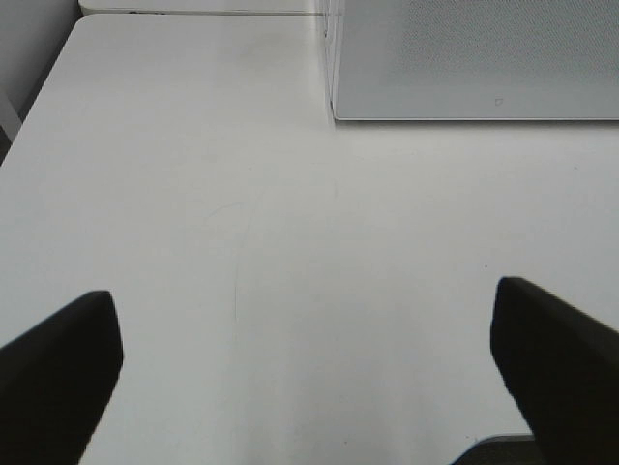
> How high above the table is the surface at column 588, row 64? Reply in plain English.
It's 8.2cm up.
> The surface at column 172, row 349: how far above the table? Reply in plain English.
It's 0.0cm up.
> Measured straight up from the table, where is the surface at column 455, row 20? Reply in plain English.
Its height is 12.8cm.
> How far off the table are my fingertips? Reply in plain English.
The tips are 24.6cm up.
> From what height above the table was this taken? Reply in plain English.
It's 36.0cm up.
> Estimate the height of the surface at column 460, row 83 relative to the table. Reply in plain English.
It's 6.0cm up.
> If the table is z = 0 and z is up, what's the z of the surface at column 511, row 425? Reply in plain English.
It's 0.0cm up.
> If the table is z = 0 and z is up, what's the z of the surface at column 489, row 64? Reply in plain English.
It's 8.2cm up.
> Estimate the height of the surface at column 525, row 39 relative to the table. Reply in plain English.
Its height is 10.8cm.
